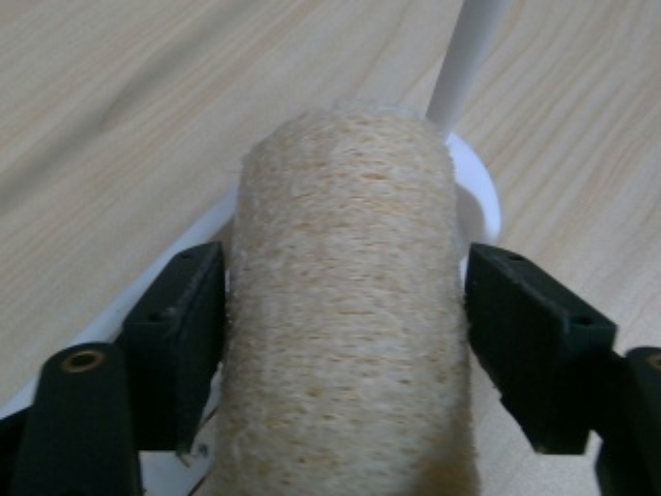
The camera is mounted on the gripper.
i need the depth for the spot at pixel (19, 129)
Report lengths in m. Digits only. 0.144
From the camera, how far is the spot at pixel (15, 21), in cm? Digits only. 16.0
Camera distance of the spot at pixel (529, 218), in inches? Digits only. 5.4
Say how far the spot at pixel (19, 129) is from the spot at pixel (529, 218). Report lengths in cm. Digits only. 16.6
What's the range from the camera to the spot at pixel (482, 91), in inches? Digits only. 6.0
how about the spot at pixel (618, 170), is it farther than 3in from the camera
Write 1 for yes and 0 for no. 1
